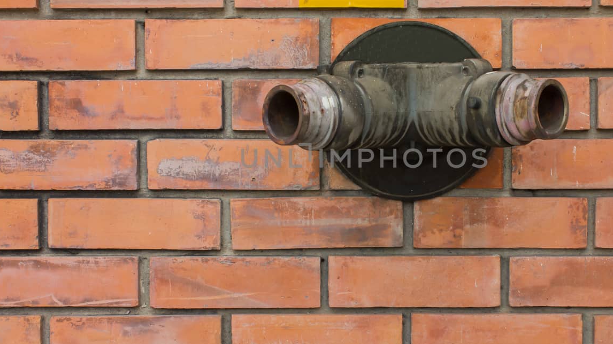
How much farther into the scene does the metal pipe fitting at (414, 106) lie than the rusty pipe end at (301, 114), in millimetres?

130 millimeters

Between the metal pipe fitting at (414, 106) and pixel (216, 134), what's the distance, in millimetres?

269 millimeters

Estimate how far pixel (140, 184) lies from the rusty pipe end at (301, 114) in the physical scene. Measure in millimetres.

327 millimeters

